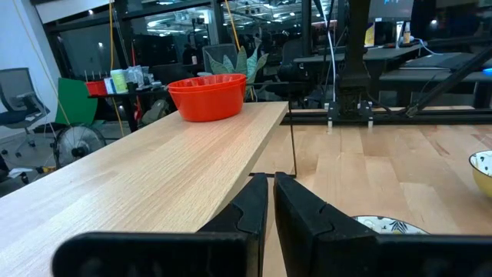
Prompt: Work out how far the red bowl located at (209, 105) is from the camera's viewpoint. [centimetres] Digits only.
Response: 35.4

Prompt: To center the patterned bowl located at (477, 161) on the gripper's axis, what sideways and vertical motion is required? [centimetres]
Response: right by 34.1, down by 10.3

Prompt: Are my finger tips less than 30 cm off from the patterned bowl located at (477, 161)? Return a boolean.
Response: False

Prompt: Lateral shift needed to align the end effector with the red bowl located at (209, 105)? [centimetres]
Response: left by 6.6

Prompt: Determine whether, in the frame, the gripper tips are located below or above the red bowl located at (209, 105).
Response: Below

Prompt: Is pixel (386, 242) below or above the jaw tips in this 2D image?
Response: Below

